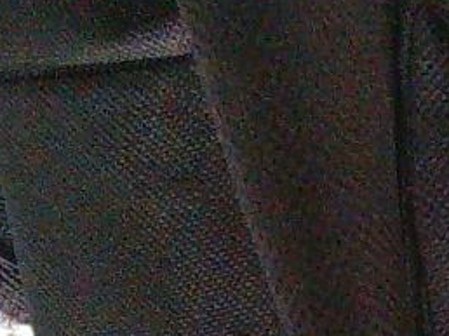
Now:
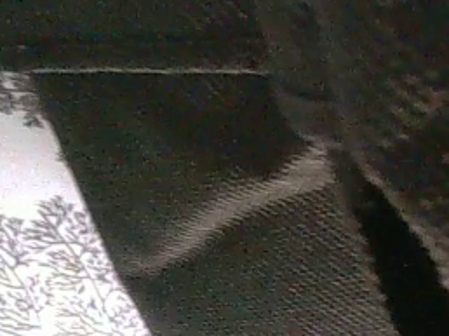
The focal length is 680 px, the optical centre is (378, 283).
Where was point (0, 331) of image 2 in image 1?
out of view
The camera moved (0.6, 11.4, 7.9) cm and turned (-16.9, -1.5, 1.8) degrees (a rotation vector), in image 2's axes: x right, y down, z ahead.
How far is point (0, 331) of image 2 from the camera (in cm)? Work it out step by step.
Match in image 1: out of view, so can't triangulate
Depth ≈ 15.8 cm
